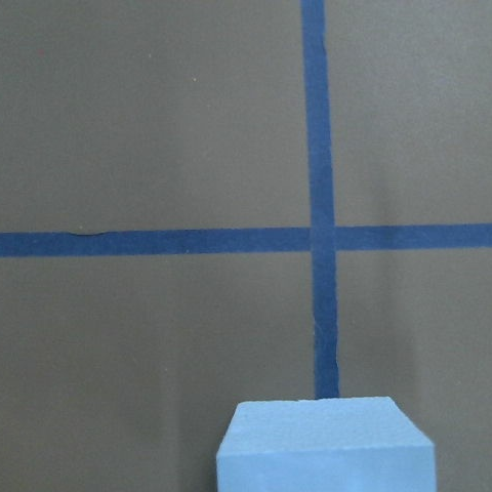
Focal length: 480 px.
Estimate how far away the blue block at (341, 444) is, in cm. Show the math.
Real size ≈ 6.0 cm
Endpoints: (220, 444), (433, 444)
Size in pixels = 433 - 220 = 213 px
Depth = focal length × real size / size in pixels = 480 × 6.0 / 213 = 13.5 cm
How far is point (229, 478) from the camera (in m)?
0.128
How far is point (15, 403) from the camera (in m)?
0.187
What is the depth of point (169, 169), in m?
0.196
